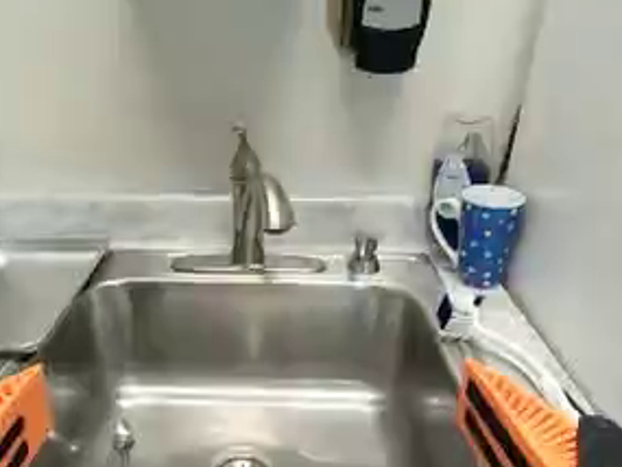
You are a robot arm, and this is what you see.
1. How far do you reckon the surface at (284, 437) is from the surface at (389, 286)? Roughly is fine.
Roughly 29 cm.
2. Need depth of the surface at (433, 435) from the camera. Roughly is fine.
Approximately 68 cm.
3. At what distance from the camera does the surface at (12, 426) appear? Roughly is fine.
It's 14 cm away.
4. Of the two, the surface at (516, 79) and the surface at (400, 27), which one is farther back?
The more distant is the surface at (516, 79).
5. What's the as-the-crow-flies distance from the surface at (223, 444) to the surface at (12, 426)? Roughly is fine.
Estimated: 71 cm.
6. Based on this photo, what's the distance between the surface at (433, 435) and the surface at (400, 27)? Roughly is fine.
Somewhere around 55 cm.
